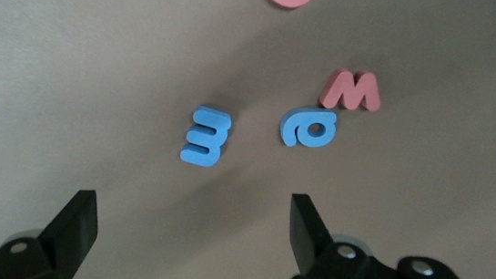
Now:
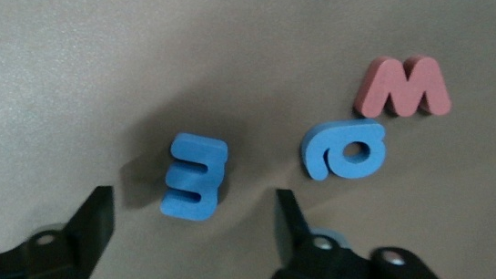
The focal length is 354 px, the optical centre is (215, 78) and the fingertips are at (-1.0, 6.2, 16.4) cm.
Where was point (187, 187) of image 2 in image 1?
[200, 143]
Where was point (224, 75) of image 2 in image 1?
[234, 68]
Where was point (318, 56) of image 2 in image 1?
[299, 63]
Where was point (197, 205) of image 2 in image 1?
[206, 156]
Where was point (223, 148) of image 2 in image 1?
[228, 118]
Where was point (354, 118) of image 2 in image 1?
[318, 107]
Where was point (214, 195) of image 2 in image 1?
[218, 150]
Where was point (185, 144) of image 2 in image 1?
[203, 114]
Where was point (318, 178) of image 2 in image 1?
[289, 144]
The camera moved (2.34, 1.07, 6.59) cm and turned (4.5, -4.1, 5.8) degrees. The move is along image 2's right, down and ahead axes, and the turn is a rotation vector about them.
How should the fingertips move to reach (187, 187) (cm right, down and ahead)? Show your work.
In image 1: (200, 143)
Lens distortion: small
With the camera's turn undone = (200, 143) rotated by (-4.5, 4.1, -5.8) degrees = (233, 172)
Parallax in x = 233 - 187 = 46 px
Pixels from centre = 233 - 215 = 18 px
Depth = (focal length * move right - pixels from centre * move ahead) / parallax = (354 * 2.34 - 18 * 6.59) / 46 = (828.36 - 118.62) / 46 = 709.74 / 46 = 15.4 cm
Right of the camera = (x - centre x) * depth / focal length = (187 - 215) * 15.4 / 354 = -1.2 cm
Down from the camera = (y - centre y) * depth / focal length = (187 - 78) * 15.4 / 354 = 4.7 cm
From the fingertips = (right, down, depth) - fingertips = (-1.2, 4.7, 15.4) - (-1.0, 6.2, 16.4) = (-0.2, -1.5, -1.0) cm
Between the fingers? maybe
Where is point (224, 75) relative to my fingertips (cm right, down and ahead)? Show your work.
In image 1: (234, 68)
Lens distortion: small
With the camera's turn undone = (234, 68) rotated by (-4.5, 4.1, -5.8) degrees = (260, 93)
Parallax in x = 260 - 224 = 36 px
Pixels from centre = 260 - 215 = 45 px
Depth = (focal length * move right - pixels from centre * move ahead) / parallax = (354 * 2.34 - 45 * 6.59) / 36 = (828.36 - 296.55) / 36 = 531.81 / 36 = 14.8 cm
Right of the camera = (x - centre x) * depth / focal length = (224 - 215) * 14.8 / 354 = 0.4 cm
Down from the camera = (y - centre y) * depth / focal length = (75 - 78) * 14.8 / 354 = -0.1 cm
From the fingertips = (right, down, depth) - fingertips = (0.4, -0.1, 14.8) - (-1.0, 6.2, 16.4) = (1.4, -6.3, -1.6) cm
Between the fingers? no
